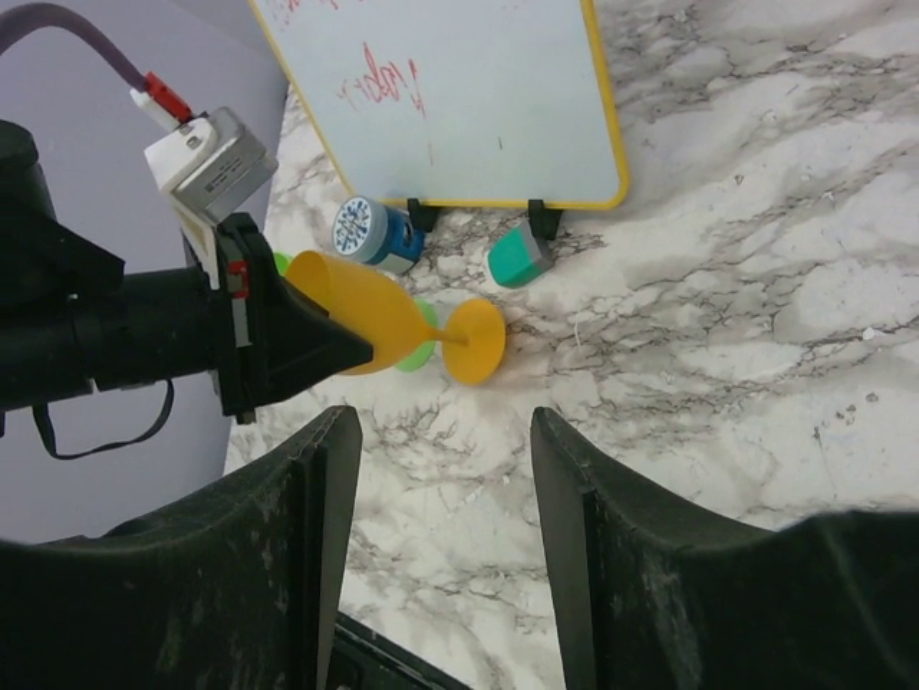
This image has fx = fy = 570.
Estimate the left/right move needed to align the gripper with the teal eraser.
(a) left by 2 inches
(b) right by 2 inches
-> b
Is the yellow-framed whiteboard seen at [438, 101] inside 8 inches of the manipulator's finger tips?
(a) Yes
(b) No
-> b
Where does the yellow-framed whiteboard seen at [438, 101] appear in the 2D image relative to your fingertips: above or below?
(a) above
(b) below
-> a
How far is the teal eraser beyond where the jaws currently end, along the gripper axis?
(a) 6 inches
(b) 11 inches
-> b
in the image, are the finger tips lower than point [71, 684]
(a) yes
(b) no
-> b
